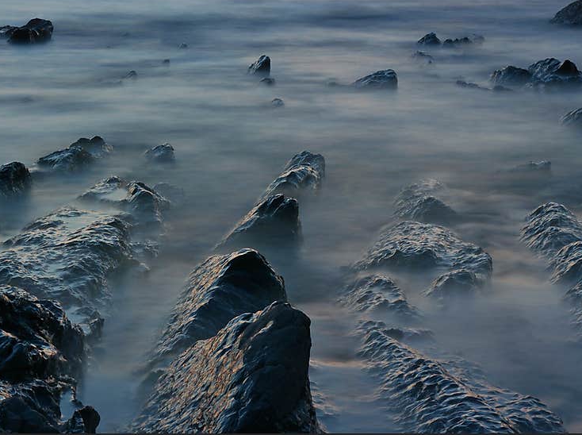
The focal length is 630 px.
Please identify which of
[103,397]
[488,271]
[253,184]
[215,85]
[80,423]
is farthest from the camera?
[215,85]

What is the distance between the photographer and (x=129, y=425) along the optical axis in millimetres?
4550

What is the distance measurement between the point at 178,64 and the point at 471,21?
24.4 m

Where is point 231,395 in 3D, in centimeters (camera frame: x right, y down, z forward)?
(-35, 104, 368)

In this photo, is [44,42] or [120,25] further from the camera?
[120,25]

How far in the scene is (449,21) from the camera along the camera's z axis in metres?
44.0

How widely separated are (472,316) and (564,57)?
26973 millimetres

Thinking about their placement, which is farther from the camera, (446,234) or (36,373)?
(446,234)

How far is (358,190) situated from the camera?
10972 millimetres

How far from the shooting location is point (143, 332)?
603cm

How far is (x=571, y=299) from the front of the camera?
241 inches

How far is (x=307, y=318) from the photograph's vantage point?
152 inches

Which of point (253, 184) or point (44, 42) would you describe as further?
point (44, 42)

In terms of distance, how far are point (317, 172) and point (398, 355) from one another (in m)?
6.02

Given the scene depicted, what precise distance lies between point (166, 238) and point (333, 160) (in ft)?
17.8

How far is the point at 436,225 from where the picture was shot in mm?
8368

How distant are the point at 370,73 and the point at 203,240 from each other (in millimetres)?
17099

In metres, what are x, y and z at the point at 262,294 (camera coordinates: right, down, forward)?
(-0.24, 0.66, 5.40)

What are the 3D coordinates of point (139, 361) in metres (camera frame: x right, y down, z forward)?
(-1.32, 1.25, 5.50)

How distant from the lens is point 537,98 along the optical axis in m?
18.8

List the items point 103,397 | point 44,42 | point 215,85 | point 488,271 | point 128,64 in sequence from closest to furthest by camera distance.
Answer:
point 103,397 < point 488,271 < point 215,85 < point 128,64 < point 44,42

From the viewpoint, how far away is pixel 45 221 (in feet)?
26.1

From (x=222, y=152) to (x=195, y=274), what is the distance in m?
7.46
